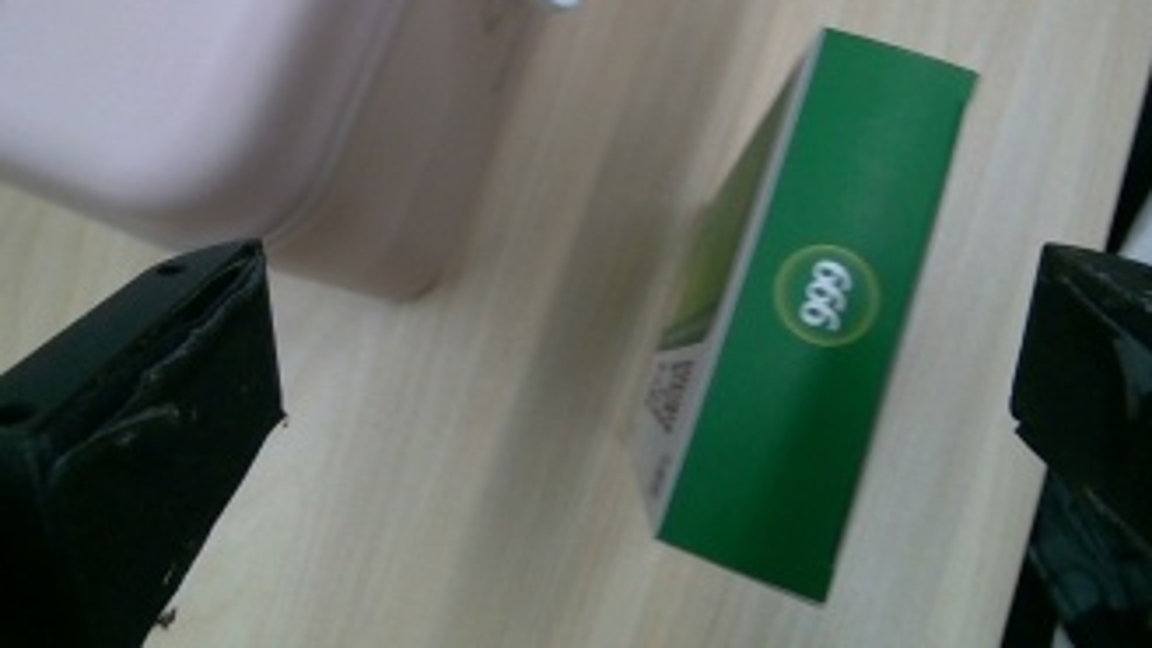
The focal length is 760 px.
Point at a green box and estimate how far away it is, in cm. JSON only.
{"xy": [814, 236], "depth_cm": 12.7}
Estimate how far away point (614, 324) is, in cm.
26.8
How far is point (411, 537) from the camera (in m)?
0.260
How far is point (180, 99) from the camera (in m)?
0.132
